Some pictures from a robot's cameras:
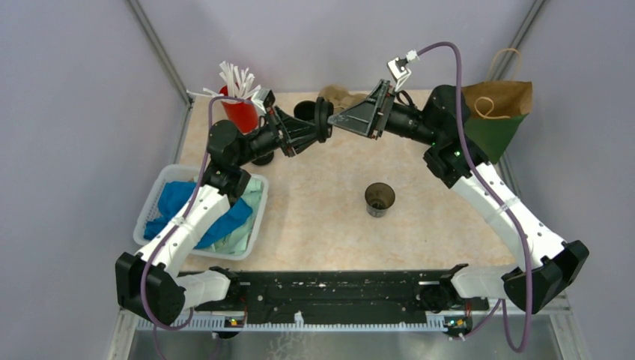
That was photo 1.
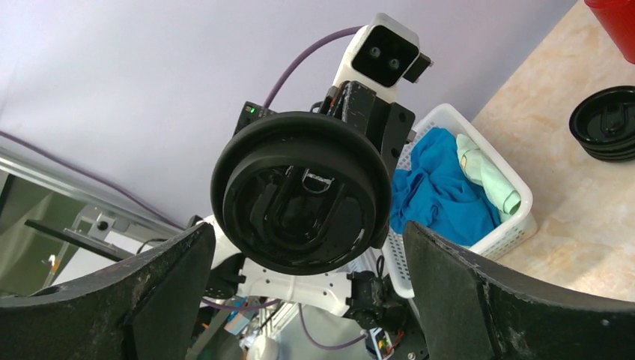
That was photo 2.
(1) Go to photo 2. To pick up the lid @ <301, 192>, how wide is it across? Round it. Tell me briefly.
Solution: Just about 0.08 meters.
